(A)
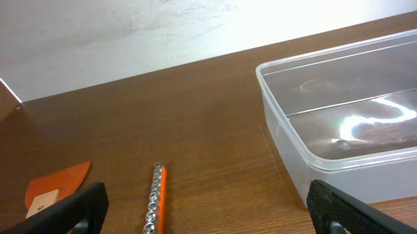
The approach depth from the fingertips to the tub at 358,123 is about 0.20 m.
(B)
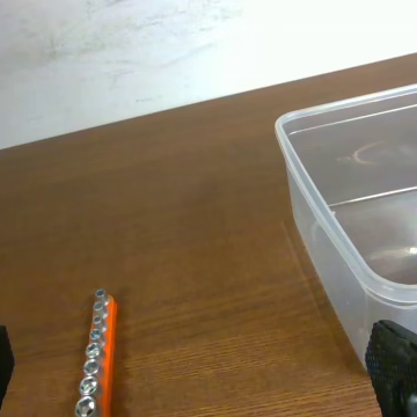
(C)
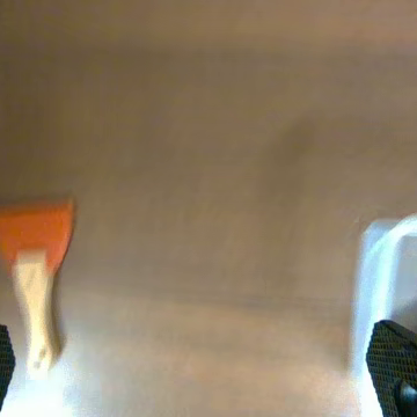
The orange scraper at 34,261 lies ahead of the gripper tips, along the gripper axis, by 0.28 m.
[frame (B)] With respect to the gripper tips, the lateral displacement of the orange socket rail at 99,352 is 0.07 m left.
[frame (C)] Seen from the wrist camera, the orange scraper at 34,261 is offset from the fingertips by 0.18 m left.
